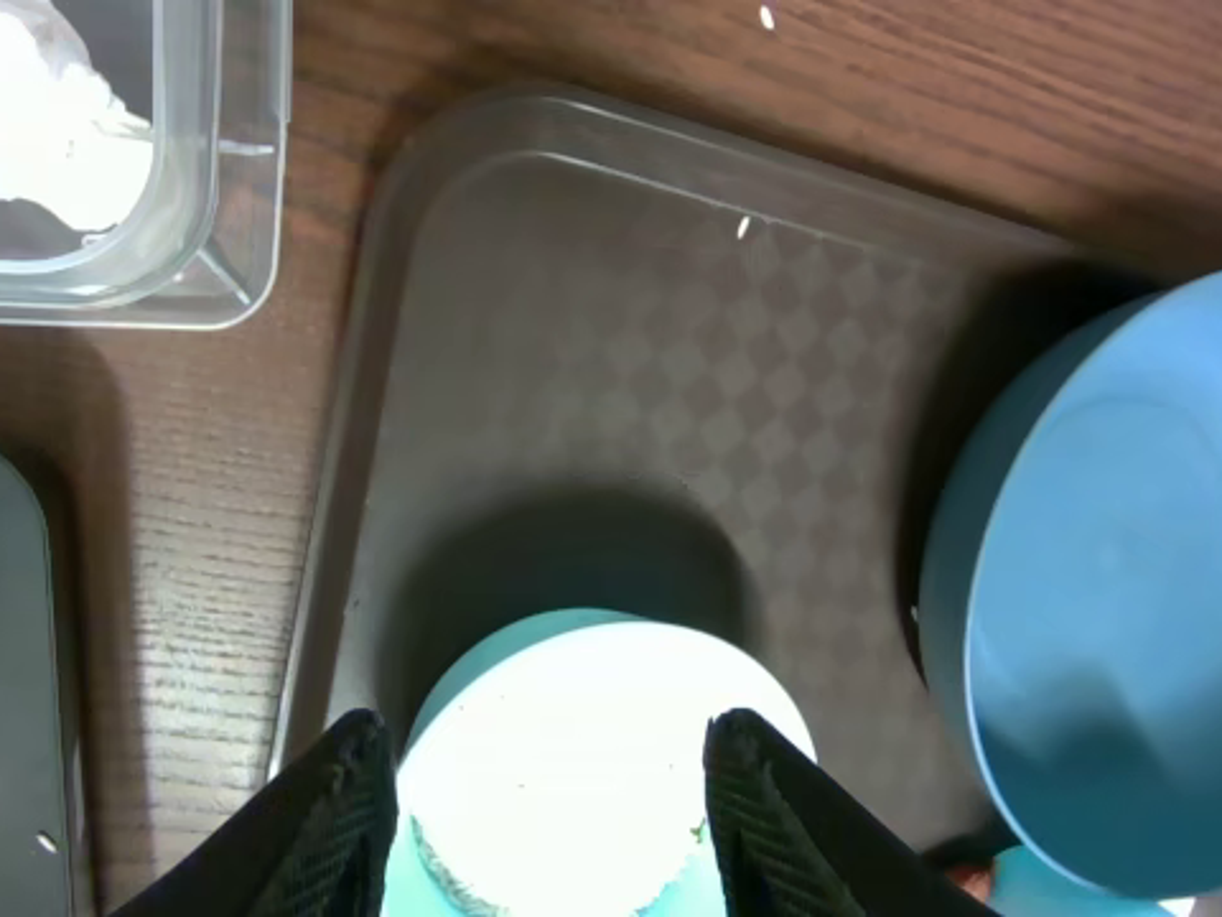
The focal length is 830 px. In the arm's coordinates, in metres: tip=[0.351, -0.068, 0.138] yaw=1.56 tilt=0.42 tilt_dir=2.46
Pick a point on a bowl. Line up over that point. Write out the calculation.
Bowl: at (1139, 571)
Spot straight below the gripper: (404, 514)
Error right in the image ≈ 0.264 m
Error up in the image ≈ -0.030 m
Image right, in the arm's axes = (cos(yaw), sin(yaw)) = (cos(1.56), sin(1.56)) = (0.011, 1.000)
Image up, in the arm's axes = (-sin(yaw), cos(yaw)) = (-1.000, 0.011)
Move = error right * image right + error up * image up = 0.264 * (0.011, 1.000) + (-0.030) * (-1.000, 0.011) = (0.033, 0.264) m
Target = tip + move = (0.351, -0.068) + (0.033, 0.264) = (0.384, 0.196) m
Length of the move = sqrt(0.033^2 + 0.264^2) = 0.266 m
Lined up before moving (within 0.02 m)? 0.266 >= 0.02, so no
